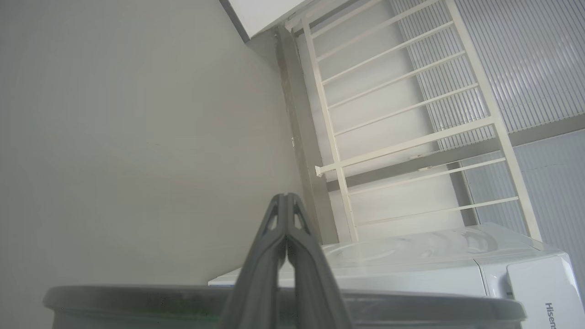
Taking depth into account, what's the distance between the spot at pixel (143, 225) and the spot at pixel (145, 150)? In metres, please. 0.208 m.
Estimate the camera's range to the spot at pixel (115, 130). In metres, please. 0.571 m.
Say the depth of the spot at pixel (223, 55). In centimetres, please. 104.5 cm.
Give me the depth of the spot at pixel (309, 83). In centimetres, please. 139.1 cm.
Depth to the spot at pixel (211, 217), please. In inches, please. 28.8 in.
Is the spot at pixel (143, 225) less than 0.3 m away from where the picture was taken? No.
